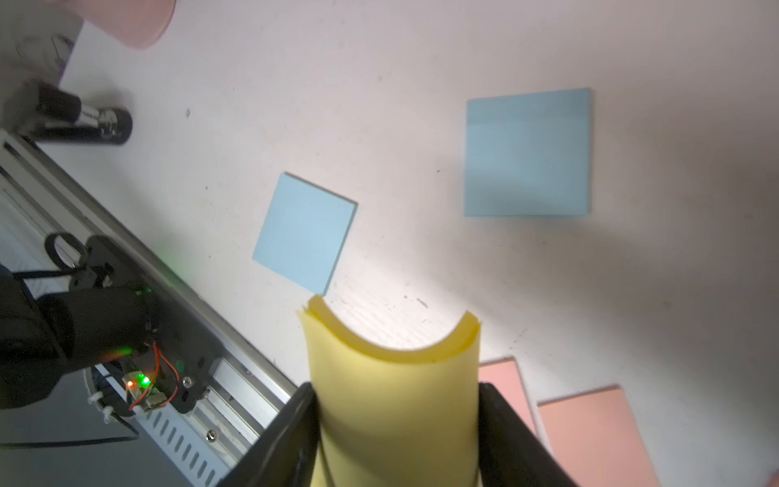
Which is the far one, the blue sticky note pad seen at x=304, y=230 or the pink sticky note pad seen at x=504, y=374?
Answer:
blue sticky note pad
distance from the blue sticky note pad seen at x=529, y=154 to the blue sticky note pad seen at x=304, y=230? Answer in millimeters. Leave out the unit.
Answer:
181
